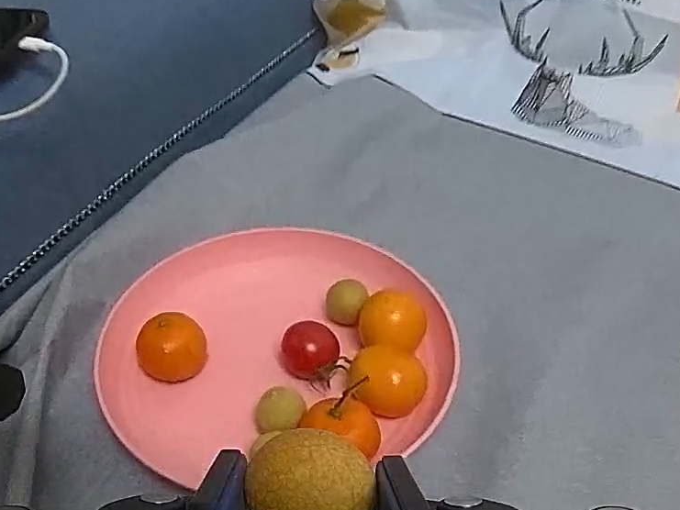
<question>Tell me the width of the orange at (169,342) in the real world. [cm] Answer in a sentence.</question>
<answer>To grasp the orange at (169,342), the gripper must open about 3.9 cm.</answer>
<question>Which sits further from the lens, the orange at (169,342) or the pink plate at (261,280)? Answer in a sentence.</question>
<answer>Of the pink plate at (261,280) and the orange at (169,342), the camera is farther from the pink plate.</answer>
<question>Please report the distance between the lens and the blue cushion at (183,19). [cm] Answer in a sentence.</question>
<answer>The estimated depth of the blue cushion at (183,19) from the camera is 49.9 cm.</answer>
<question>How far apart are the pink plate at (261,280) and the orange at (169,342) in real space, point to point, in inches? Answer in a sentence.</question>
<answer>Taking depth into account, the pink plate at (261,280) and the orange at (169,342) are 3.5 in apart.</answer>
